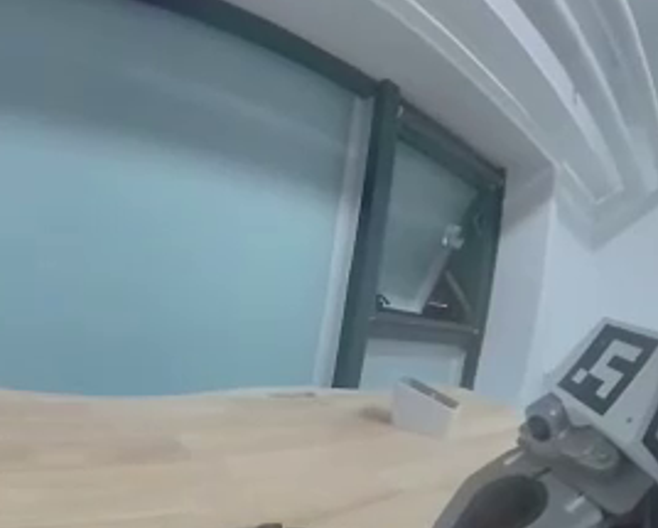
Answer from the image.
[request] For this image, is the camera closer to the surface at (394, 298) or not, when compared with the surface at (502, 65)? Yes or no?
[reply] no
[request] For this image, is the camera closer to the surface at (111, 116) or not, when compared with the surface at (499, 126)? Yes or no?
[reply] yes
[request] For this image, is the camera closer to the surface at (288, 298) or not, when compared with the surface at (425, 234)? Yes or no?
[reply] yes
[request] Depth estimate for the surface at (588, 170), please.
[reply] 221 centimetres
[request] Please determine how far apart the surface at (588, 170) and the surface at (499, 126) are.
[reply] 108 centimetres
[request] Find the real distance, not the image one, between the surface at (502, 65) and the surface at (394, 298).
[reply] 123 centimetres
